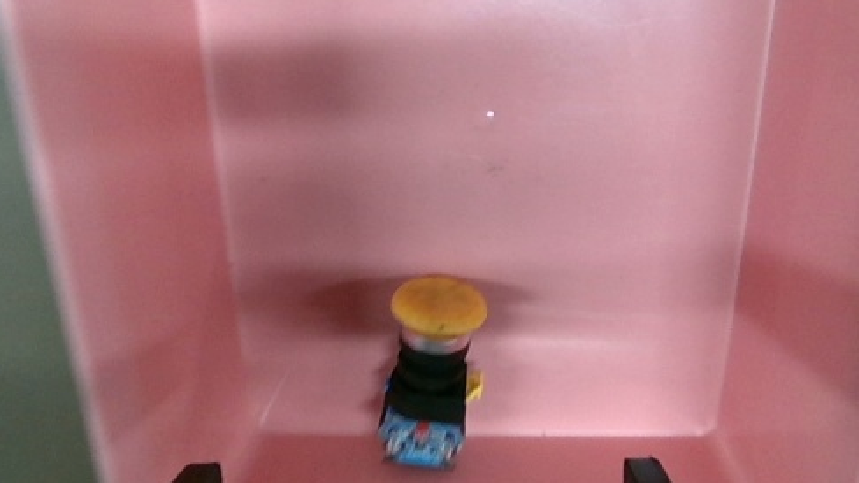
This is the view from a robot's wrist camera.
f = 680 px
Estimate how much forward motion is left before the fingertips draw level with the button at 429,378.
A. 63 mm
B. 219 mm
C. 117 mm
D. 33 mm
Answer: C
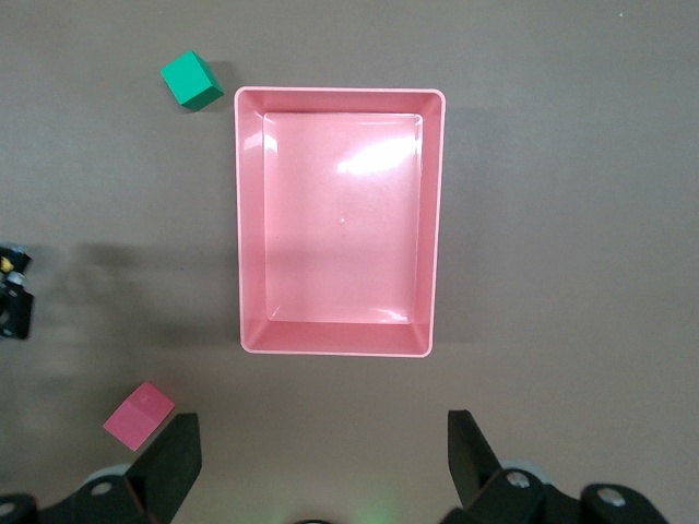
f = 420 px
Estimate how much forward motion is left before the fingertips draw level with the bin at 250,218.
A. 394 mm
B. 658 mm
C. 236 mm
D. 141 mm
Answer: A
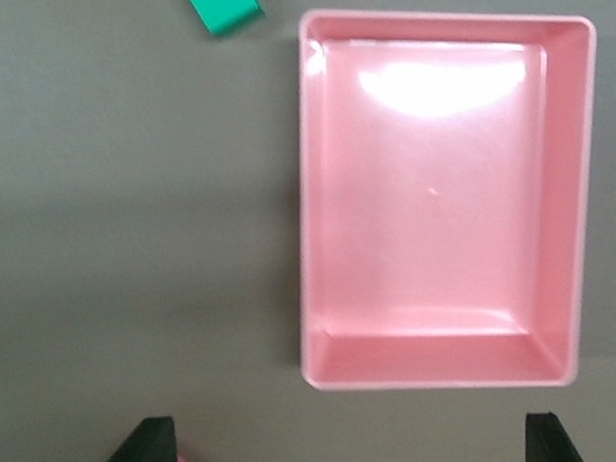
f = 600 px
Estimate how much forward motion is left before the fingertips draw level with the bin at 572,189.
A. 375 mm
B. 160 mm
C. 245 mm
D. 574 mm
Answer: A
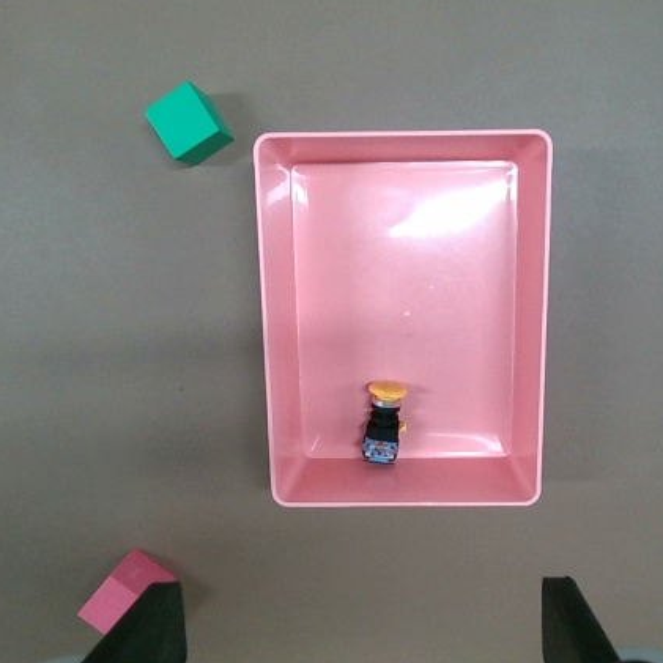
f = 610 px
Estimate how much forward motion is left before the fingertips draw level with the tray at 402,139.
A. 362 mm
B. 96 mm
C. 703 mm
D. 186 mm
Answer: A
